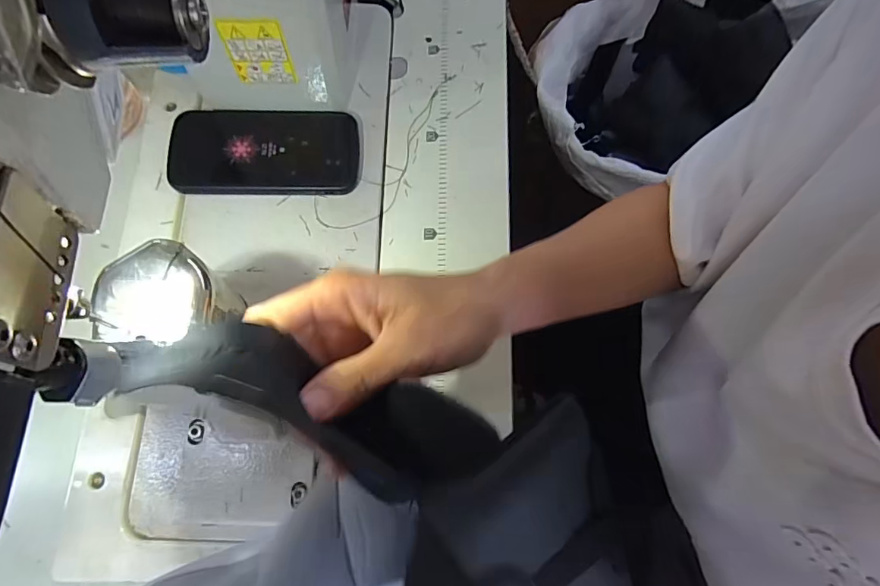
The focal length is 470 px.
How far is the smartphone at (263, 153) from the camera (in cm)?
42.8
